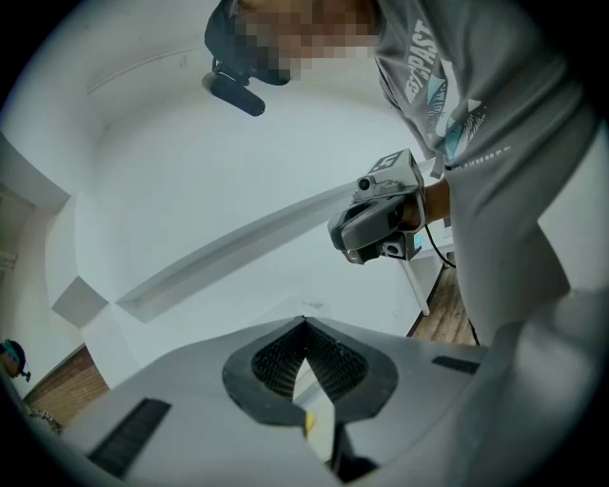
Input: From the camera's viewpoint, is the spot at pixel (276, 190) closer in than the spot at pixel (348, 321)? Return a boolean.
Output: true
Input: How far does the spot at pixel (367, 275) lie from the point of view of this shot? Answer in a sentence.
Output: The image puts the spot at pixel (367, 275) at a depth of 977 mm.
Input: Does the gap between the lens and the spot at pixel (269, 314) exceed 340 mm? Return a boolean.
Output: true
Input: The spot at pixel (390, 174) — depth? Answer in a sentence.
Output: Along the camera's viewing axis, the spot at pixel (390, 174) is 173 mm out.
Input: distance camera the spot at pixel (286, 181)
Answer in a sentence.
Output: From the lens, the spot at pixel (286, 181) is about 746 mm away.
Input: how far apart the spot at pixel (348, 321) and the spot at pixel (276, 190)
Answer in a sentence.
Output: The distance of the spot at pixel (348, 321) from the spot at pixel (276, 190) is about 914 mm.
